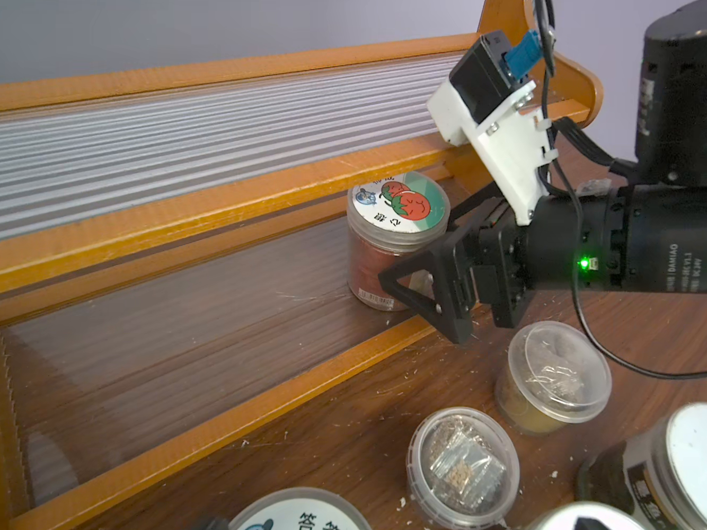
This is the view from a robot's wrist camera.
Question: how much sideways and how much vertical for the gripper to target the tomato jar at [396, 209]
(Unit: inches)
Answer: 0.1 in right and 1.2 in up, then it's aligned.

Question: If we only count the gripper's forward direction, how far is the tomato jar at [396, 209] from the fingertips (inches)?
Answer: About 8.5 in, forward only.

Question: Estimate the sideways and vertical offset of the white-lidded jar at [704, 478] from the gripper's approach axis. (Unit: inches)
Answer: To center the white-lidded jar at [704, 478] on the tool axis, the gripper moves 6.8 in right and 3.1 in down.

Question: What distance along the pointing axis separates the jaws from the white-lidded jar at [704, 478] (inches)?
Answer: Around 3.0 in to go.

